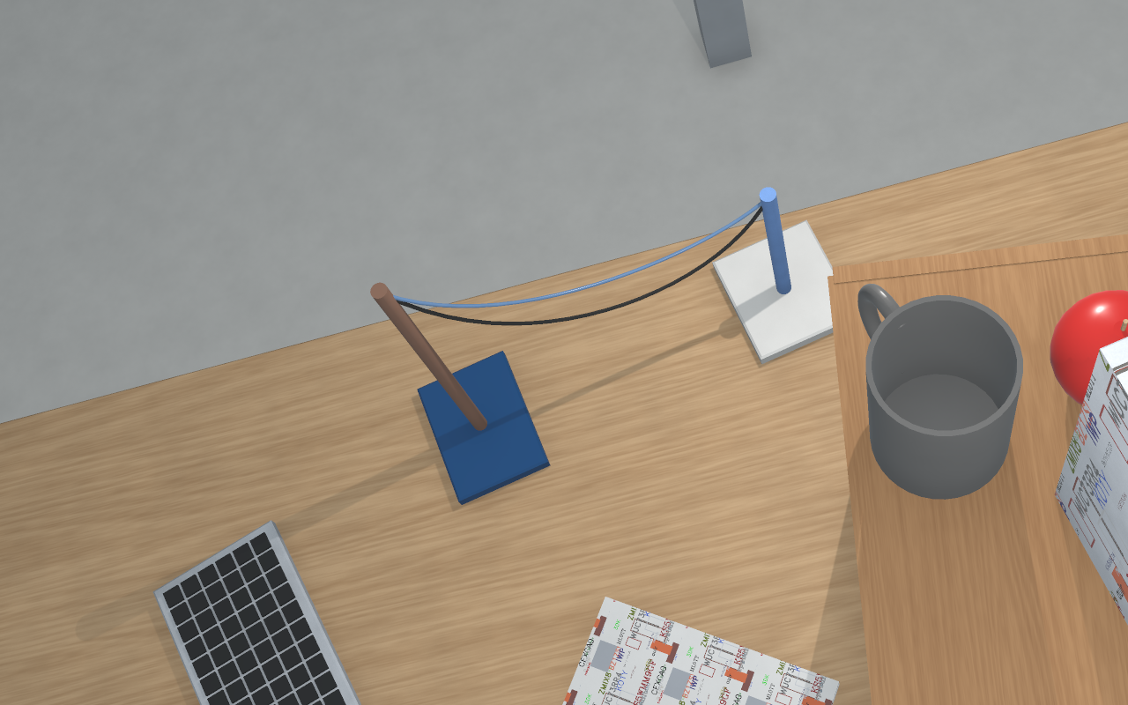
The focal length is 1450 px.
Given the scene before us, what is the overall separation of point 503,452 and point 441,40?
116.0cm

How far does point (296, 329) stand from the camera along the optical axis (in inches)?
85.68

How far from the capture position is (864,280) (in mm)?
881

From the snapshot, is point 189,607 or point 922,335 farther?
point 189,607

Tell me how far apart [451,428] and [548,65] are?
1.044 meters

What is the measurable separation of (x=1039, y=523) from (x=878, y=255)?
1.928ft

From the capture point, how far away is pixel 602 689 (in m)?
1.244

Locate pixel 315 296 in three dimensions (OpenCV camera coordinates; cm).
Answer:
(-37.6, -8.5, 219.2)

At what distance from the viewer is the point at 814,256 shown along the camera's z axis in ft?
4.449

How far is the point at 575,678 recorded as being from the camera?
4.109ft

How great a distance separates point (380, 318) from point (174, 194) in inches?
17.38

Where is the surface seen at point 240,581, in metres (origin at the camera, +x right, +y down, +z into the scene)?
(-0.302, 0.213, 1.349)

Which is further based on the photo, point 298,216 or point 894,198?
point 298,216

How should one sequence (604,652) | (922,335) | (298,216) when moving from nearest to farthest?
(922,335), (604,652), (298,216)

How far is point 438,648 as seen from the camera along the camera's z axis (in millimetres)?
1300

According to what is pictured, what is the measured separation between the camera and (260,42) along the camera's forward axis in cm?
240.8

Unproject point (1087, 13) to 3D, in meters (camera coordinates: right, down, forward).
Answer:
(0.760, -0.492, 2.101)

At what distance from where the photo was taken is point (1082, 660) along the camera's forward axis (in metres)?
0.770

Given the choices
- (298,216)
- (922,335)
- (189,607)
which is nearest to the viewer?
(922,335)

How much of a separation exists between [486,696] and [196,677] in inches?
10.72

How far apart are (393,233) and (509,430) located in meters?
0.915

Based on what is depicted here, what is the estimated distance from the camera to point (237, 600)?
1.341 meters

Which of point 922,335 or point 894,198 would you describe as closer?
point 922,335
